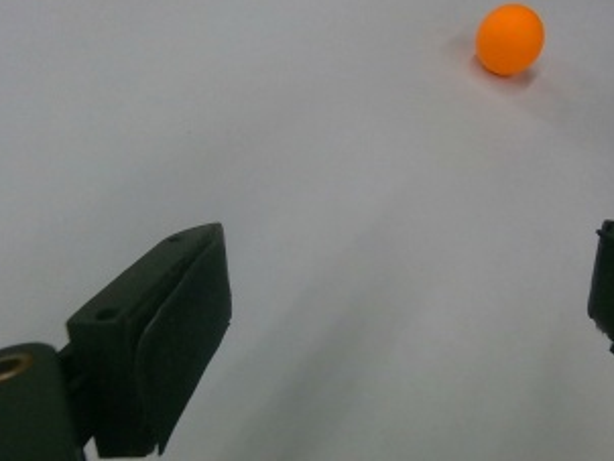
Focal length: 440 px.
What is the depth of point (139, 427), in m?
0.07
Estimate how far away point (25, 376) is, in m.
0.06
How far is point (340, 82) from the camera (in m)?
0.25
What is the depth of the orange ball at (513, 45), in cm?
26.3
